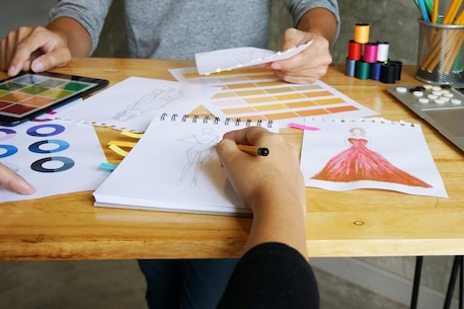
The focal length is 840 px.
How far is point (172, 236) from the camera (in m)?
0.836
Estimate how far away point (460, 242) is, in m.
0.853
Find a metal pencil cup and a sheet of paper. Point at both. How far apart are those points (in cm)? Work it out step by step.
Metal pencil cup: pixel (442, 53), depth ≈ 126.4 cm
Sheet of paper: pixel (271, 95), depth ≈ 118.7 cm
Offset in the image plane ≈ 26.3 cm
Depth offset = 126.4 - 118.7 = 7.7 cm
Total distance = √(offset in the image plane² + depth offset²) = √(26.3² + 7.7²) = 27.4 cm
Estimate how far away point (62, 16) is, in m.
1.453
